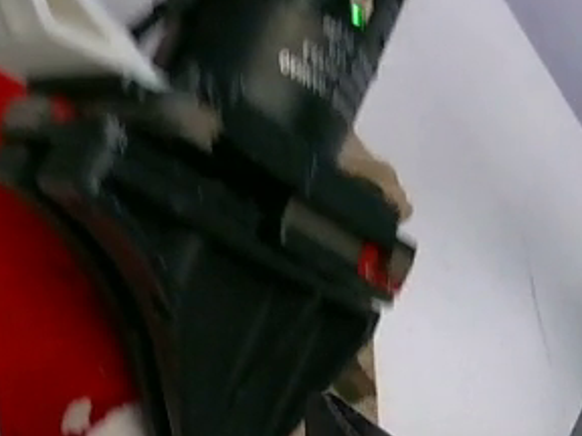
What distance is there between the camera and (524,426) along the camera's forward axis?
1.391 ft

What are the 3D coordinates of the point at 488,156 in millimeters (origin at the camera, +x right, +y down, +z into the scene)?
(122, -37, 532)

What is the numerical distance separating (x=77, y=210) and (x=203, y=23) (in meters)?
0.057

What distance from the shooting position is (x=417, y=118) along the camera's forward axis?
486 mm

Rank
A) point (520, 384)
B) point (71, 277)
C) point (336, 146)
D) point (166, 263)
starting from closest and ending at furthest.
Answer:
point (166, 263) → point (336, 146) → point (71, 277) → point (520, 384)

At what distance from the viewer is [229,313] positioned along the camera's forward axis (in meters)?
0.202

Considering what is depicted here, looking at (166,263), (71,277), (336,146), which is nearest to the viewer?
(166,263)

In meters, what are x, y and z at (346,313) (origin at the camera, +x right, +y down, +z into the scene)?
(0.015, 0.027, 0.220)

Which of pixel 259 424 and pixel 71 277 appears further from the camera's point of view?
pixel 71 277

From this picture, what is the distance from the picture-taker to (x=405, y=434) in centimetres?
34.8

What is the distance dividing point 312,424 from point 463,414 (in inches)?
10.54

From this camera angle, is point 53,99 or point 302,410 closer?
point 53,99

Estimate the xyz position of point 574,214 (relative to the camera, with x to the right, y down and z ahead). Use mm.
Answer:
(198, 0, 597)

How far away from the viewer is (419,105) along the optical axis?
0.495 m

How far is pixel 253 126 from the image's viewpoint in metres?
0.177

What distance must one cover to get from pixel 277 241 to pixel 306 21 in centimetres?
5.2

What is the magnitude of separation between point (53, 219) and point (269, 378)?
0.072 metres

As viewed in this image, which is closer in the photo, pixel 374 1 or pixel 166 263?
pixel 166 263

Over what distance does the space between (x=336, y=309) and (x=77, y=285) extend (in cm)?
8.5

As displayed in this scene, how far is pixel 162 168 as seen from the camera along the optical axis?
170 millimetres

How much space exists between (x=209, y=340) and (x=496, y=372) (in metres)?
0.266

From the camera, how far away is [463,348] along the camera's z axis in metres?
0.415

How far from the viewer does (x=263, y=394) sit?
0.702 feet
